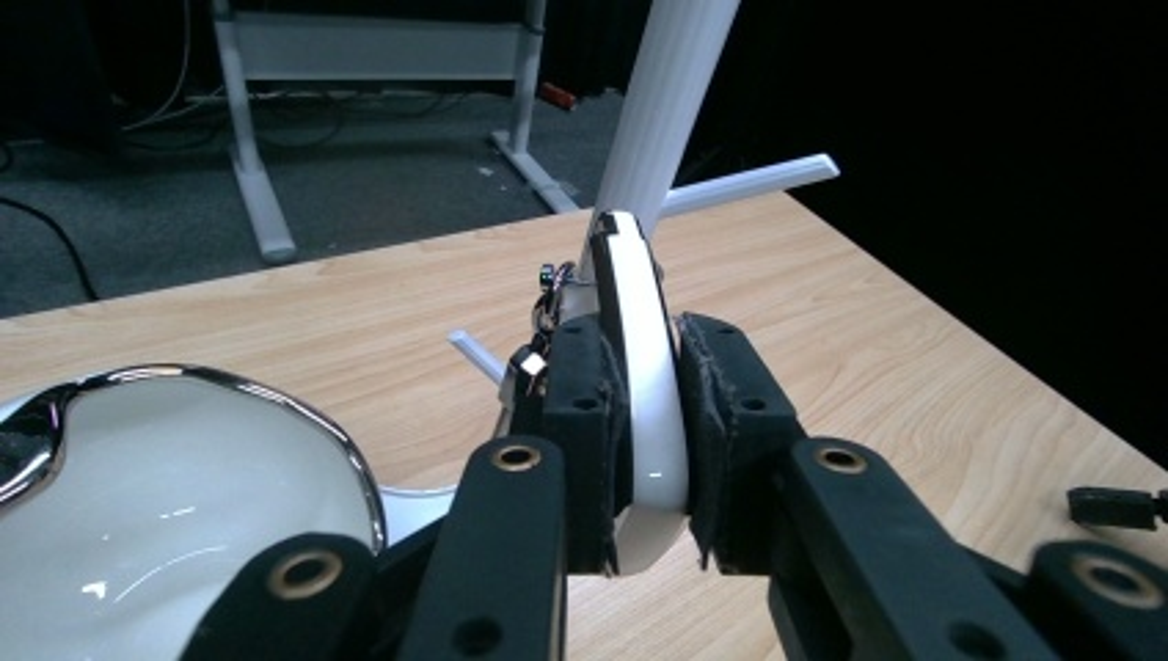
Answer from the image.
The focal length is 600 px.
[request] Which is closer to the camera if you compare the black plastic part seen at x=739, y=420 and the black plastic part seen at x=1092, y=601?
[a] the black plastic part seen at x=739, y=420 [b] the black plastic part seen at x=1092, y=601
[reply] [b]
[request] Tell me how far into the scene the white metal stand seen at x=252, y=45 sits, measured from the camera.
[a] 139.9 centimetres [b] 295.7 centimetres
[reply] [a]
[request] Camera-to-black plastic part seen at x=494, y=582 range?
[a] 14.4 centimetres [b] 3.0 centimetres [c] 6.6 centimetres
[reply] [c]
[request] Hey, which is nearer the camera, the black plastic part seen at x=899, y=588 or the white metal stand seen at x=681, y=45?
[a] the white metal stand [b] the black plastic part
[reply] [b]
